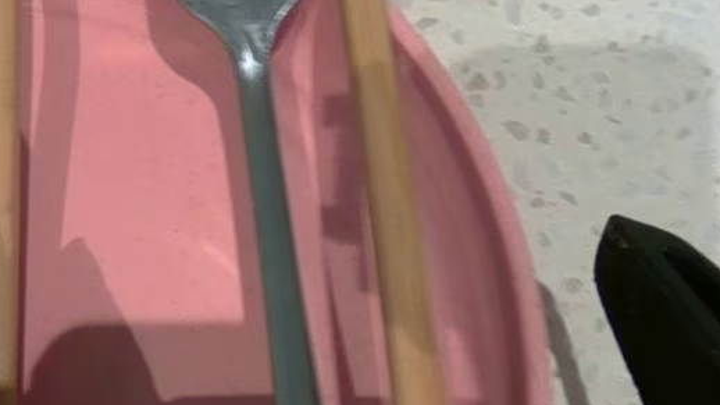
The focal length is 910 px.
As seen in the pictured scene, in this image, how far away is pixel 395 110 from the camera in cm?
15.0

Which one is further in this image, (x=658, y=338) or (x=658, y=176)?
(x=658, y=176)

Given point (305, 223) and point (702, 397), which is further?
point (305, 223)

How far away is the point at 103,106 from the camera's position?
167 millimetres

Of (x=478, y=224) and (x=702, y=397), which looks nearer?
(x=702, y=397)

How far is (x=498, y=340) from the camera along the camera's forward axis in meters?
0.143

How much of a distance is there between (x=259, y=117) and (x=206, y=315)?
3.5 centimetres

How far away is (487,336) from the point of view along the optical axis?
145 millimetres

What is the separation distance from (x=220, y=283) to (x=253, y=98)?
0.032 meters

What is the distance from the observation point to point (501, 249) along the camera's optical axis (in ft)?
0.464

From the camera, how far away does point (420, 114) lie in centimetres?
15.5

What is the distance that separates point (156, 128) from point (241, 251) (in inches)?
1.14

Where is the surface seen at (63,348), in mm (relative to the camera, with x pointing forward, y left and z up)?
(152, 52, -25)

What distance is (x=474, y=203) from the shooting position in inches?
5.82

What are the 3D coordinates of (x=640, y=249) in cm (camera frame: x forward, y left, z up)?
(9.9, -2.8, -0.5)

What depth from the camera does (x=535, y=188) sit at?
165 millimetres

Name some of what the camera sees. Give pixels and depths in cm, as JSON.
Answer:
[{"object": "pink plate", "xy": [141, 217], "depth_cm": 16.1}]

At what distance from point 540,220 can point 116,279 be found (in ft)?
0.245
